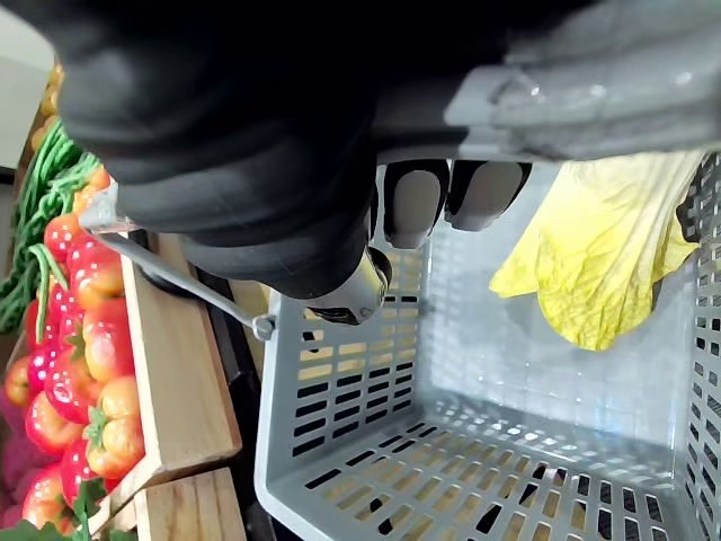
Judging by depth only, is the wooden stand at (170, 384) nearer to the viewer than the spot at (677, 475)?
Nope

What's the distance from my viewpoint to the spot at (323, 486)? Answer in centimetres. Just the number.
23.9

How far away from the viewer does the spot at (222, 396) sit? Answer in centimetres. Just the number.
34.4

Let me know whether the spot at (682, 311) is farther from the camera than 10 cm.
Yep

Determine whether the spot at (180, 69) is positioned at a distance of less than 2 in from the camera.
Yep

